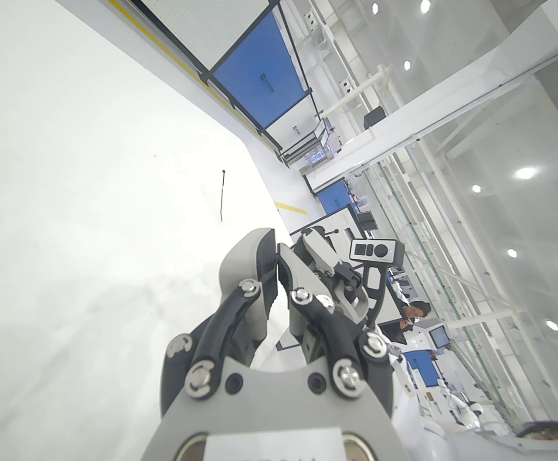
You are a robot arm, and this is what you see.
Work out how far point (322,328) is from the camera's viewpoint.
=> 7.9 cm
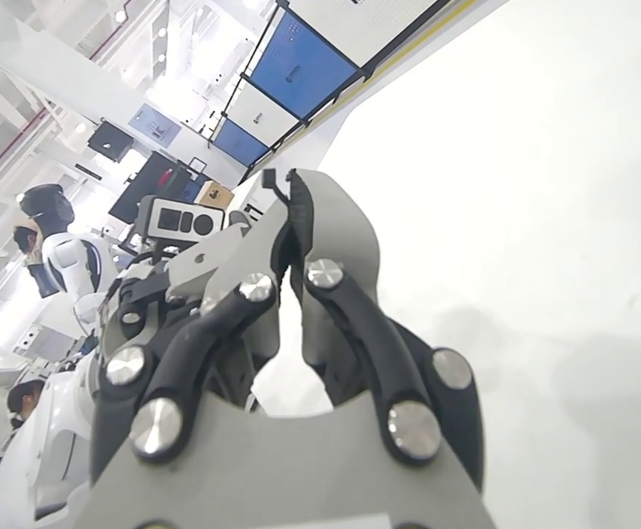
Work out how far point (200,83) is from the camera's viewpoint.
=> 552.9 cm
